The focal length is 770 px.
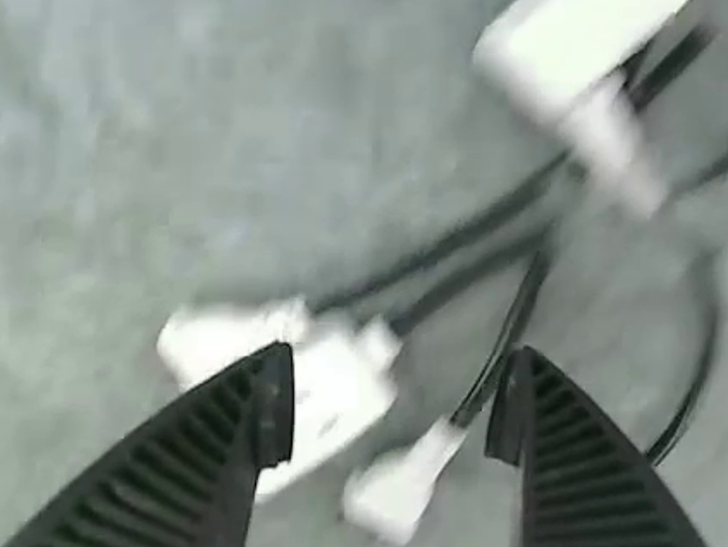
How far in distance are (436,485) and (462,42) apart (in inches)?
5.27

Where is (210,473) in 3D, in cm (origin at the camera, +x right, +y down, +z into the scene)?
(-2.0, 2.6, 10.1)

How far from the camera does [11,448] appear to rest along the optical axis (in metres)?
0.236

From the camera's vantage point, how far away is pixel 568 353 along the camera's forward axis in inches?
8.94

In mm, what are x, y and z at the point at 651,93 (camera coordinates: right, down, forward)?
(74, -47, 200)

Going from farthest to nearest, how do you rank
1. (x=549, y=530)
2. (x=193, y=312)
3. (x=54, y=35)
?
(x=193, y=312) → (x=54, y=35) → (x=549, y=530)

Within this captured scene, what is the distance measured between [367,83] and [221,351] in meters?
0.082

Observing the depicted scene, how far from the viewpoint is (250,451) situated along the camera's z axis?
0.115 metres

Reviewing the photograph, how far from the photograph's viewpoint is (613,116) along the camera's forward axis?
0.198 meters

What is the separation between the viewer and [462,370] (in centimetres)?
22.9

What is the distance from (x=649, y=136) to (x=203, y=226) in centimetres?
12.1

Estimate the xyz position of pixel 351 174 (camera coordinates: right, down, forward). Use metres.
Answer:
(-0.003, -0.026, 0.206)

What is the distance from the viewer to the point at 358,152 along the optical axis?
204 mm

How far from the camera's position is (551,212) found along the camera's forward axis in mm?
211

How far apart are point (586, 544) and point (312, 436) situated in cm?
13.2

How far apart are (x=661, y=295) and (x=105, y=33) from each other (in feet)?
0.540

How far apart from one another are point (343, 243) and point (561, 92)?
0.070 meters

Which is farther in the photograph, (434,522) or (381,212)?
(434,522)

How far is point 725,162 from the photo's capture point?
0.680 ft

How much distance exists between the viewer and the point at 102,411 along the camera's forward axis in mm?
232

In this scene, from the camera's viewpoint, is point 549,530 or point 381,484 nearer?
point 549,530

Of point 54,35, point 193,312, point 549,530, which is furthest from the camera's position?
point 193,312
